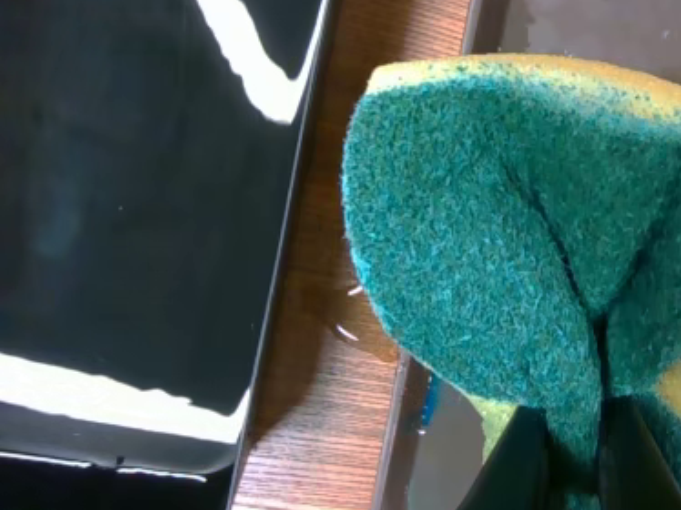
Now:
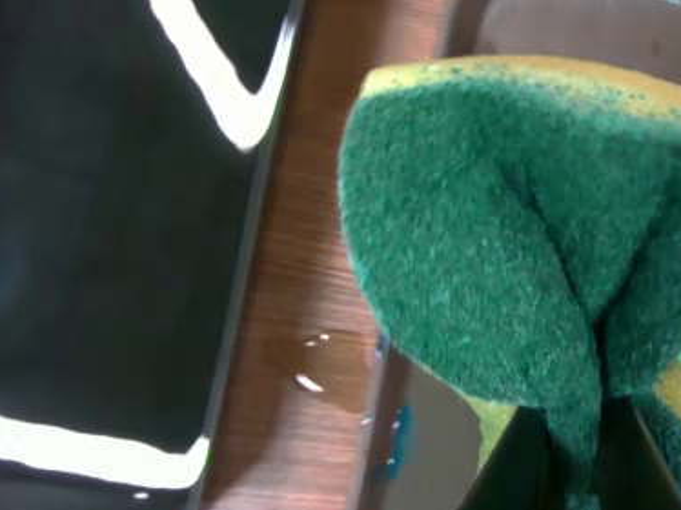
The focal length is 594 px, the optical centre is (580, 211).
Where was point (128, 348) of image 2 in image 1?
[176, 294]
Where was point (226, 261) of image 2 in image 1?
[267, 211]
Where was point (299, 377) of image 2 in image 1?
[337, 326]
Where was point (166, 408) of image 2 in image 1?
[212, 352]
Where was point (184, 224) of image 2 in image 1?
[227, 175]
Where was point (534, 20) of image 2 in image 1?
out of view
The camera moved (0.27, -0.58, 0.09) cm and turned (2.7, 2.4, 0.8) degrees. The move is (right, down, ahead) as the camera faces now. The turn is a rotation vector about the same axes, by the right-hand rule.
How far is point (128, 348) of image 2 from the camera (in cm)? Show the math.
Same point in image 1: (176, 294)
Lens distortion: too large to triangulate
Depth by eye ~ 20.6 cm
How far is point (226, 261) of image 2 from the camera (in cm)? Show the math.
Same point in image 1: (267, 211)
Lens distortion: small
With the camera's turn undone = (267, 211) rotated by (-2.7, -2.4, -0.8) degrees = (234, 244)
Disparity in y = 244 - 261 = -17 px
Pixels from centre = 244 - 211 = 33 px
Depth = (focal length * move down - pixels from centre * move ahead) / disparity = (594 * (-0.58) - 33 * 0.09) / (-17) = (-344.52 - 2.97) / (-17) = -347.49 / (-17) = 20.4 cm
